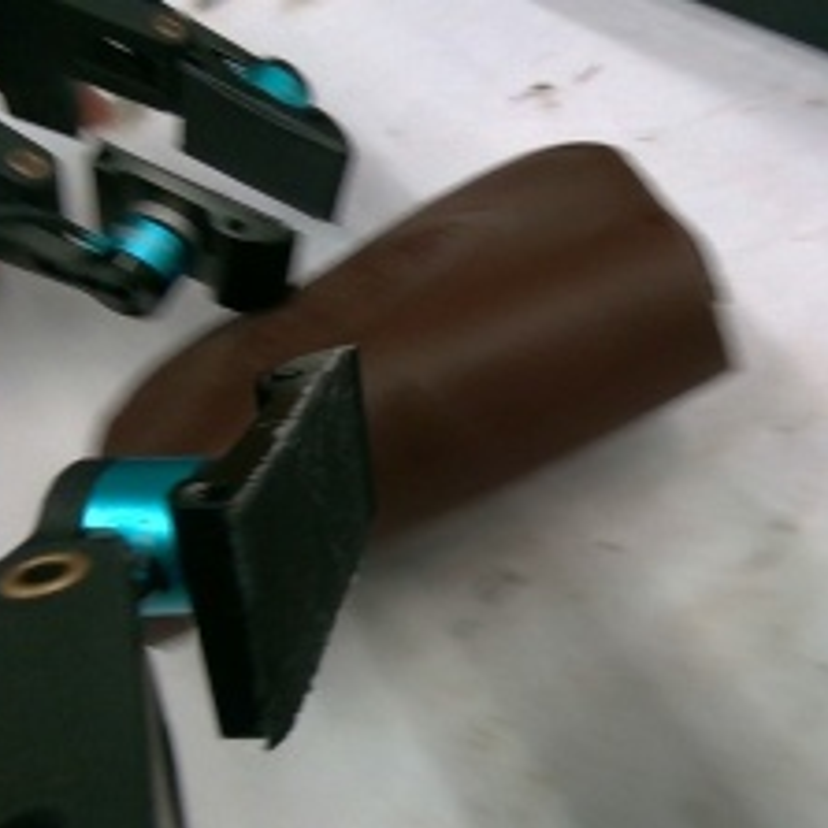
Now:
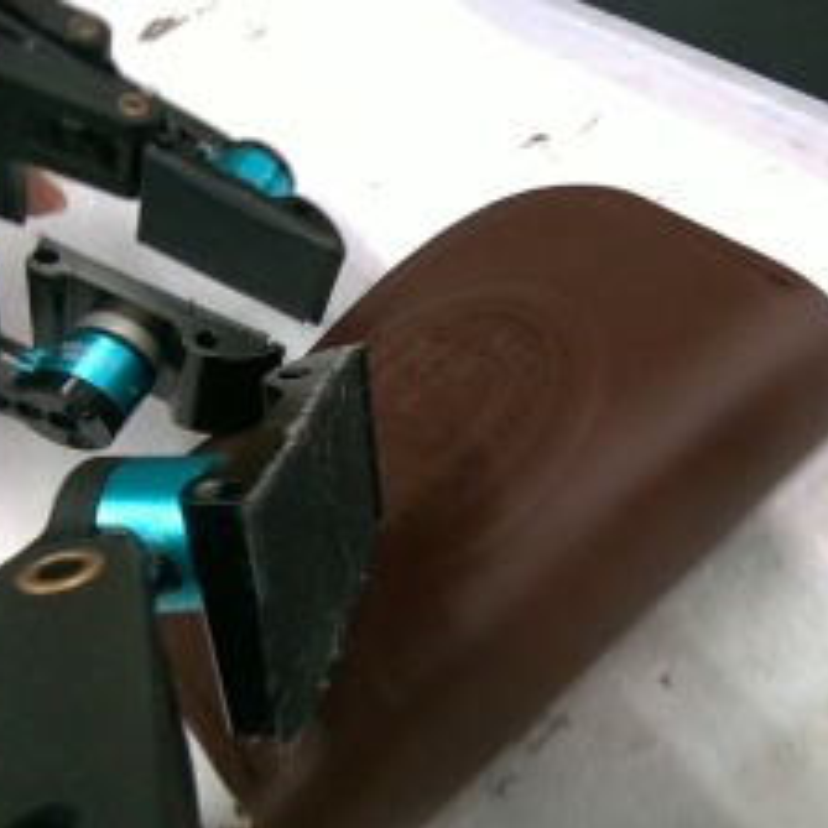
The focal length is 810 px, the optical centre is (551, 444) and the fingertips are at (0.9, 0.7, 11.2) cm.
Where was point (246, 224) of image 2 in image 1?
[268, 132]
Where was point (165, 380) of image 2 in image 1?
[201, 260]
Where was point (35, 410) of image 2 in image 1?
[97, 282]
